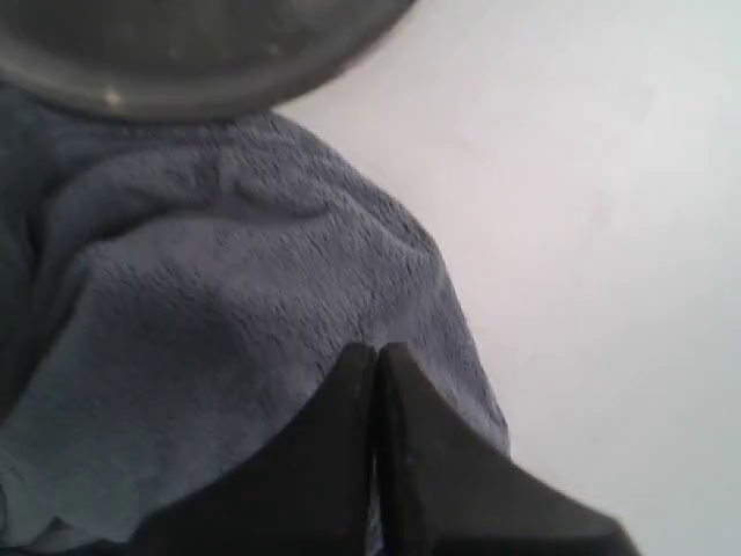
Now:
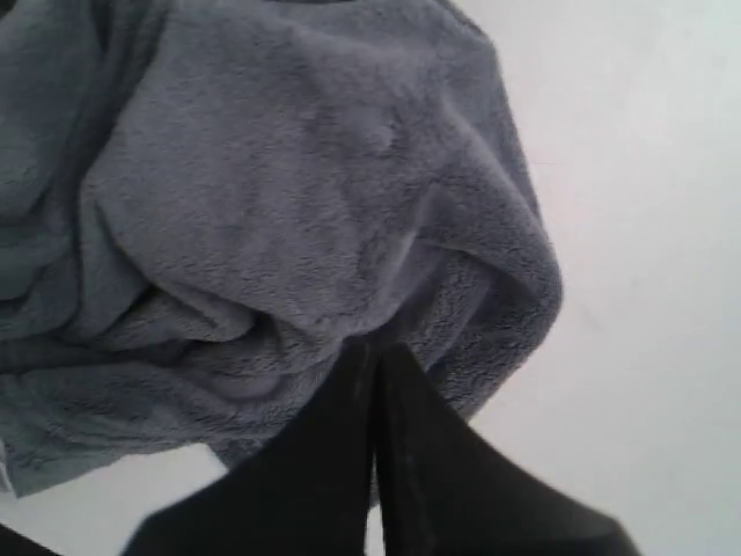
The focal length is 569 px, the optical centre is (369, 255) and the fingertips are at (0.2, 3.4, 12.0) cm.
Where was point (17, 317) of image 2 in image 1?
out of view
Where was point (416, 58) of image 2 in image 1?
[350, 301]
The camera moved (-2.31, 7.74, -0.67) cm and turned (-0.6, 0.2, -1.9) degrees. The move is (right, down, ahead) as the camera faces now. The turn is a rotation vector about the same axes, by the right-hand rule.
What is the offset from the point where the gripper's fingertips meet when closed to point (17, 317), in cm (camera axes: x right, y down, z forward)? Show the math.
Match in image 1: out of view, so can't triangulate
Estimated depth ≈ 22.2 cm
Right of the camera ≈ -13.5 cm
Down from the camera ≈ 2.4 cm
From the fingertips = (right, down, depth) − fingertips = (-13.5, 2.4, 22.2) − (0.2, 3.4, 12.0) = (-13.7, -1.0, 10.2) cm
Between the fingers? no
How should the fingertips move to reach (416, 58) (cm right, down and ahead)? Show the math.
Match in image 1: (350, 301)
Lens distortion: small
Without the rotation = (350, 301) rotated by (0.6, -0.2, 1.9) degrees = (347, 294)
Shift in y = 294 − 58 = 236 px
Pixels from centre = 294 − 255 = 39 px
Depth = (focal length × move down − pixels from centre × move ahead) / shift = (569 × 7.74 − 39 × (-0.67)) / 236 = (4404.06 − (-26.13)) / 236 = 4430.19 / 236 = 18.8 cm
Right of the camera = (x − centre x) × depth / focal length = (416 − 369) × 18.8 / 569 = 1.6 cm
Down from the camera = (y − centre y) × depth / focal length = (58 − 255) × 18.8 / 569 = -6.5 cm
From the fingertips = (right, down, depth) − fingertips = (1.6, -6.5, 18.8) − (0.2, 3.4, 12.0) = (1.4, -9.9, 6.8) cm
Between the fingers? no
